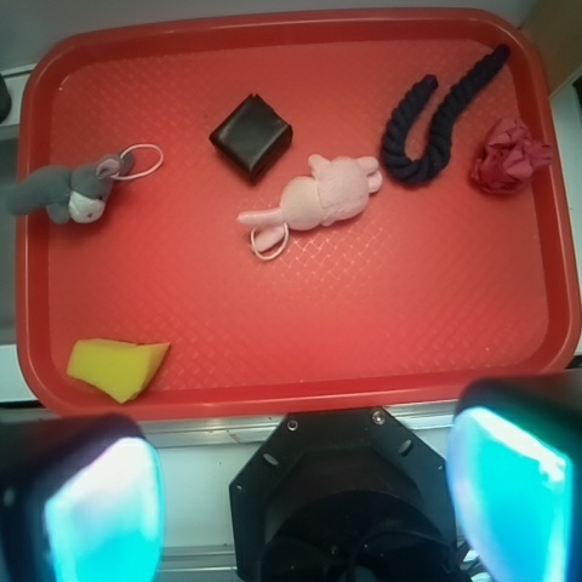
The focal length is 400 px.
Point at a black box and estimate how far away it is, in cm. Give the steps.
Position in the image: (251, 135)
Endpoints: (229, 114), (275, 159)
Size in pixels = √((275 − 229)² + (159 − 114)²) = 64 px
Real size ≈ 4.5 cm
Distance = focal length × real size / size in pixels = 400 × 4.5 / 64 = 28.1 cm
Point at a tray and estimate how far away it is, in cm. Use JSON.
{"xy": [427, 315], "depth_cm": 29.7}
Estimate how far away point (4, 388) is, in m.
0.290
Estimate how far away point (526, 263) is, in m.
0.302
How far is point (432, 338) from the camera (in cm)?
29.6
